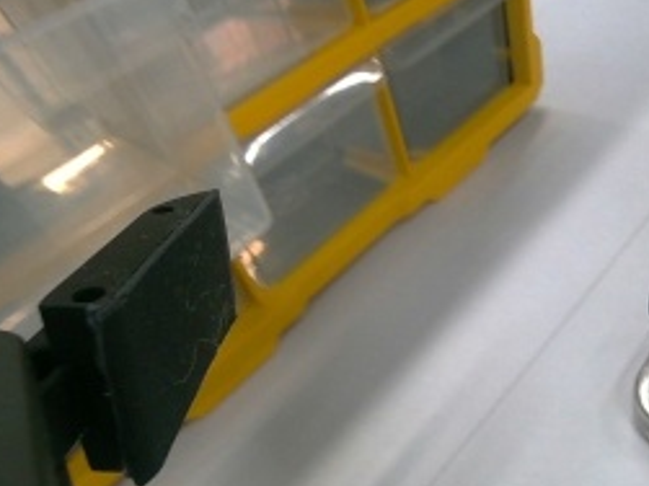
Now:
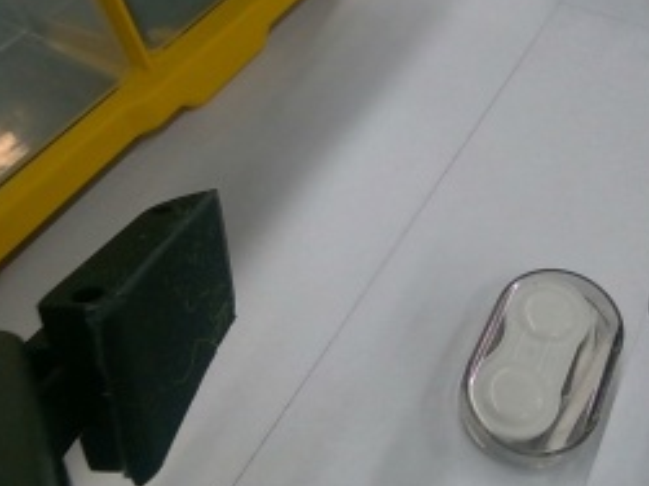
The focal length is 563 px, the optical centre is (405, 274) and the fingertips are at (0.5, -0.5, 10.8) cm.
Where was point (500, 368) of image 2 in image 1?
out of view
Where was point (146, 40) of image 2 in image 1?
[409, 156]
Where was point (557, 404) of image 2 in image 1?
out of view
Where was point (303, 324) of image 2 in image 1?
[511, 348]
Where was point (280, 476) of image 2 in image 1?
[494, 446]
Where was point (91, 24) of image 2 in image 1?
[375, 147]
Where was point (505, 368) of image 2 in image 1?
out of view
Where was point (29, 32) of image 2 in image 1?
[334, 155]
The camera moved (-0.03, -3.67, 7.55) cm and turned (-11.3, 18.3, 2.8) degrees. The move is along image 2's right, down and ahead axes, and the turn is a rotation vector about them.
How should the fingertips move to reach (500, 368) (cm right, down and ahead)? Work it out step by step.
In image 1: out of view, so can't triangulate
Depth ≈ 17.0 cm
Right of the camera = (x − centre x) × depth ÷ focal length = (500 − 405) × 17.0 ÷ 563 = 2.9 cm
Down from the camera = (y − centre y) × depth ÷ focal length = (368 − 274) × 17.0 ÷ 563 = 2.8 cm
Offset = (right, down, depth) − fingertips = (2.9, 2.8, 17.0) − (0.5, -0.5, 10.8) = (2.4, 3.3, 6.2) cm
Between the fingers? no
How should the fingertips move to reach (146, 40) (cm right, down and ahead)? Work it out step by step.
In image 1: (409, 156)
Lens distortion: small
Without the rotation = (409, 156) rotated by (11.3, -18.3, -2.8) degrees = (207, 27)
Parallax in x = 207 − 146 = 61 px
Pixels from centre = 207 − 405 = -198 px
Depth = (focal length × move right − pixels from centre × move ahead) ÷ parallax = (563 × (-0.03) − (-198) × 7.55) ÷ 61 = (-16.89 − (-1494.9)) ÷ 61 = 1478.01 ÷ 61 = 24.2 cm
Right of the camera = (x − centre x) × depth ÷ focal length = (146 − 405) × 24.2 ÷ 563 = -11.1 cm
Down from the camera = (y − centre y) × depth ÷ focal length = (40 − 274) × 24.2 ÷ 563 = -10.1 cm
Offset = (right, down, depth) − fingertips = (-11.1, -10.1, 24.2) − (0.5, -0.5, 10.8) = (-11.6, -9.6, 13.4) cm
Between the fingers? no
